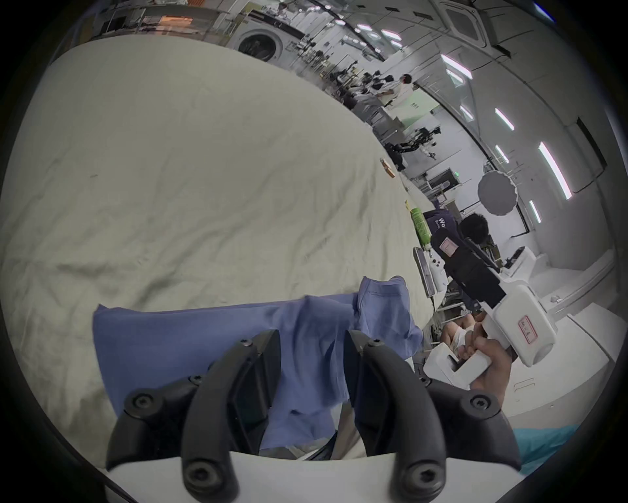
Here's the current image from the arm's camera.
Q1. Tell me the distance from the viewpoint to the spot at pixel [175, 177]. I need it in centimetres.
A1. Around 16 cm.

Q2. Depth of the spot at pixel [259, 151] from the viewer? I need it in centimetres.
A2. Roughly 26 cm.

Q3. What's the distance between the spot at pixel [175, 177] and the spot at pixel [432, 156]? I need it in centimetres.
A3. Roughly 501 cm.

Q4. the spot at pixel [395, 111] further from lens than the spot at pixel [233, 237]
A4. Yes

